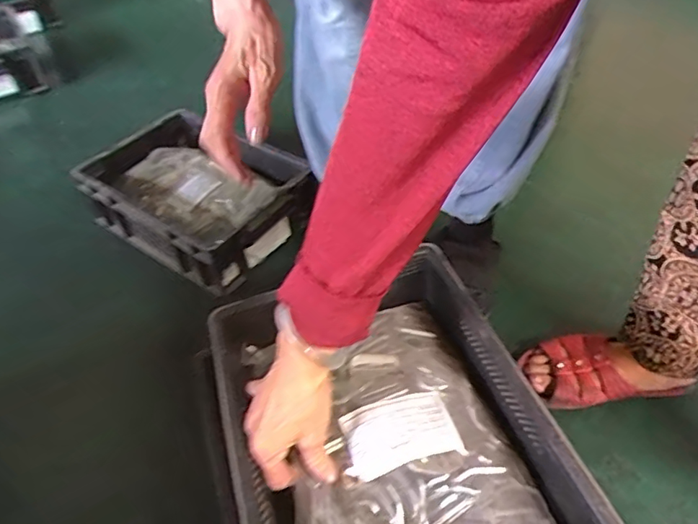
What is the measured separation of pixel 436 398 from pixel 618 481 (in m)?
0.32

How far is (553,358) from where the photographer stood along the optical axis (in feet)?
2.27

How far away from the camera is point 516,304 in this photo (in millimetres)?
848

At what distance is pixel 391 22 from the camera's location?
0.767ft

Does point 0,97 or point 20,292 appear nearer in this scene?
point 20,292

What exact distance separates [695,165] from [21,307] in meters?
0.90

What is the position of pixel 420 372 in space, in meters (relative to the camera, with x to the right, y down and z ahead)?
(0.068, 0.105, 0.497)

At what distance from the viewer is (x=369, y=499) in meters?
0.41

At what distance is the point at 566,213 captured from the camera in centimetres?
92.2

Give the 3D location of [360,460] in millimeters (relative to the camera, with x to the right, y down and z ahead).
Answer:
(10, 164, 430)

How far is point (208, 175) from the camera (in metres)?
0.89

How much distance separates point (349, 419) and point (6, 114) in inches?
45.15

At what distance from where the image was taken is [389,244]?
299mm

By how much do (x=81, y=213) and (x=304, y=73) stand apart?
1.669 ft

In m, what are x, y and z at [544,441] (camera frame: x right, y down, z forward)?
(0.150, 0.137, 0.399)

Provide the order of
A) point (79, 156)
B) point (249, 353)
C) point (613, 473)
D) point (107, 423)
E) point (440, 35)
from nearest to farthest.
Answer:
point (440, 35) → point (249, 353) → point (613, 473) → point (107, 423) → point (79, 156)

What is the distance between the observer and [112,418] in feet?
2.25

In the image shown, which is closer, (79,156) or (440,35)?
(440,35)

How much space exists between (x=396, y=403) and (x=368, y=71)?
0.972 feet

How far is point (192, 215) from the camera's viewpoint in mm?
835

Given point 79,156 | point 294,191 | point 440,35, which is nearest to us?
point 440,35

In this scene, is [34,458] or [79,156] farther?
[79,156]

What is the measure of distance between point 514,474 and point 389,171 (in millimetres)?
290
